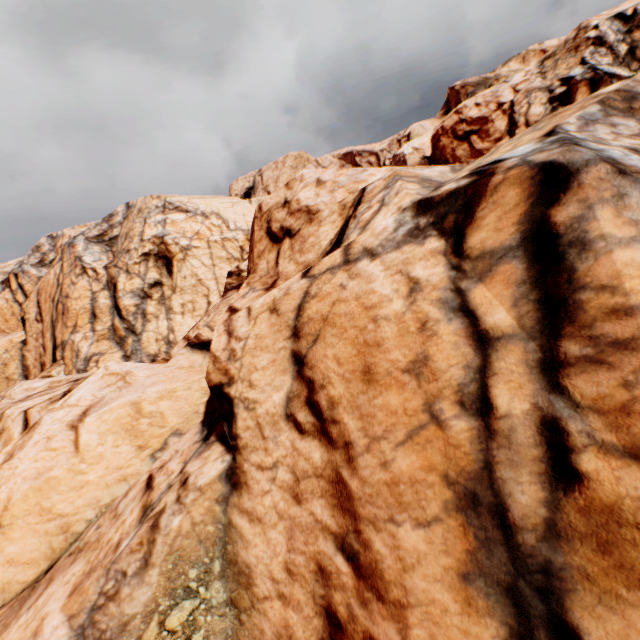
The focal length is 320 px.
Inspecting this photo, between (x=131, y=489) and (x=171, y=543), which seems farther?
(x=131, y=489)

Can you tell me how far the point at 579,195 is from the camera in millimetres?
3225

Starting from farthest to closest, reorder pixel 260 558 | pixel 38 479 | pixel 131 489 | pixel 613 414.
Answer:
pixel 38 479 > pixel 131 489 > pixel 260 558 > pixel 613 414

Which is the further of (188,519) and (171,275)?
(171,275)

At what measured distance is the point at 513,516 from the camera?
303 centimetres

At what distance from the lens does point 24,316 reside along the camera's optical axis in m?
26.3

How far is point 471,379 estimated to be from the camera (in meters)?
3.52

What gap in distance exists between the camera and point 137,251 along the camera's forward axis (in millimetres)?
20172

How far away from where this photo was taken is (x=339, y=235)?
20.6ft

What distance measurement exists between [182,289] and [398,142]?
56.2 m

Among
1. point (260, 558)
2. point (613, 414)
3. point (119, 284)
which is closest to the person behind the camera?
point (613, 414)

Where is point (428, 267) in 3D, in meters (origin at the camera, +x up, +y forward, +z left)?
(0.71, 4.32, -1.47)

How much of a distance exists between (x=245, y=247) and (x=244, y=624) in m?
19.0

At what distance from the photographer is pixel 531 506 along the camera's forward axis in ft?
9.68

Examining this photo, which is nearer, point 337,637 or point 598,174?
point 598,174

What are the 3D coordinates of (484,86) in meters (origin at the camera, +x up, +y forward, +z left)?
(39.04, 53.50, -27.50)

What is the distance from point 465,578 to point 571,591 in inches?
35.1

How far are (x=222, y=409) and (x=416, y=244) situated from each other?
4337 mm

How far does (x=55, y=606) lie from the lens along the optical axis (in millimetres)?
4793

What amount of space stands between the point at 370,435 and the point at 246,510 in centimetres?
258

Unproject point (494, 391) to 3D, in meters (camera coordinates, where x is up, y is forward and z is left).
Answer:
(-0.75, 3.36, -1.83)

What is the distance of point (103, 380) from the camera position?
9602mm

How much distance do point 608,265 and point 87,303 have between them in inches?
959
